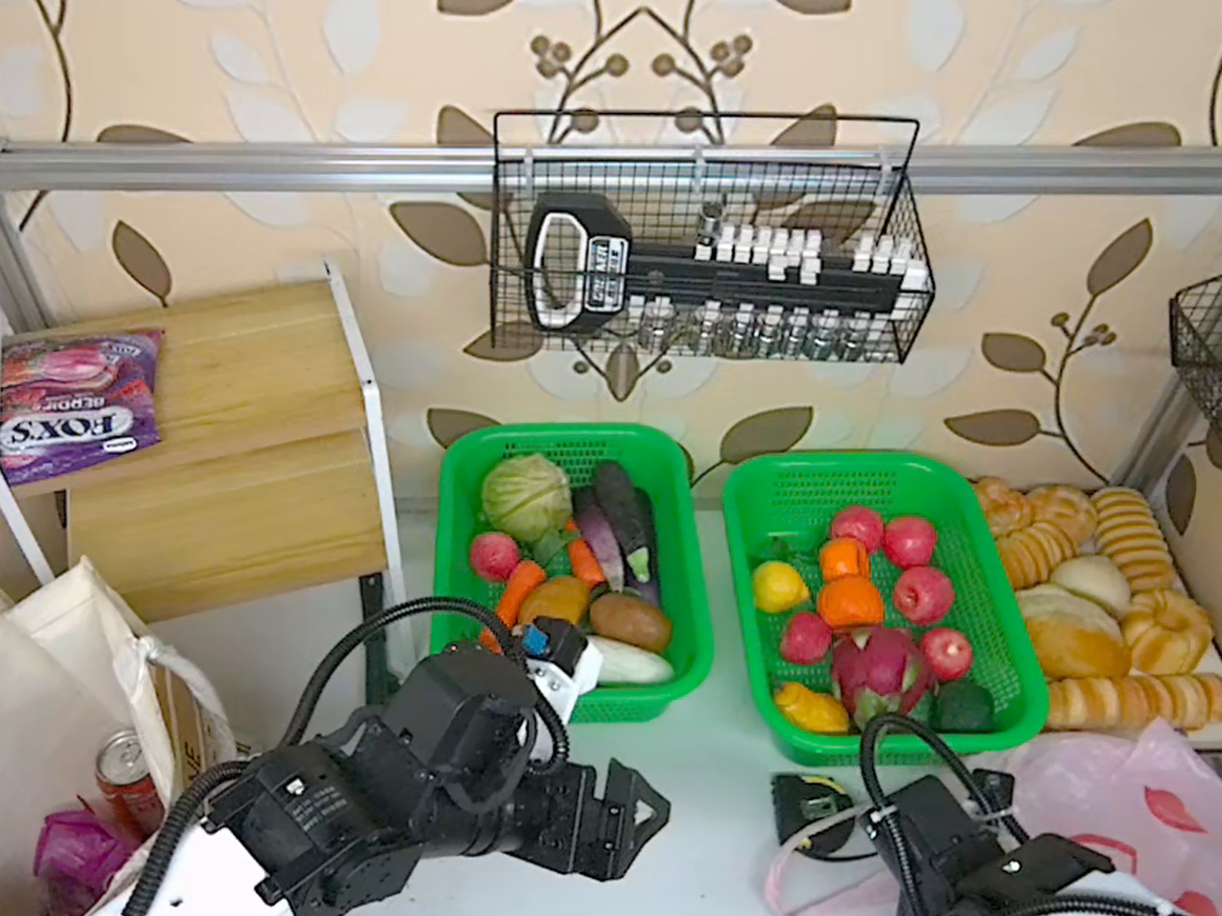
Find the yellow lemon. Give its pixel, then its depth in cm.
(778, 588), 109.1 cm
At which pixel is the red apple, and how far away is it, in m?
(925, 598), 1.068 m
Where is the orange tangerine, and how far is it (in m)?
(851, 600), 1.062 m
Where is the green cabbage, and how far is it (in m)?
(528, 493), 1.117 m
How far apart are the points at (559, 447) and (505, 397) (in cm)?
8.3
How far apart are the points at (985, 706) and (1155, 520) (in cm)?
37.9
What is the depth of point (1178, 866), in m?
0.905
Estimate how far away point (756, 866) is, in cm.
93.1
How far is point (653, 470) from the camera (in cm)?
116.8
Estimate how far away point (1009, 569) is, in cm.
110.6
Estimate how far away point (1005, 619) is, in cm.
101.5
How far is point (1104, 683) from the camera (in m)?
1.027
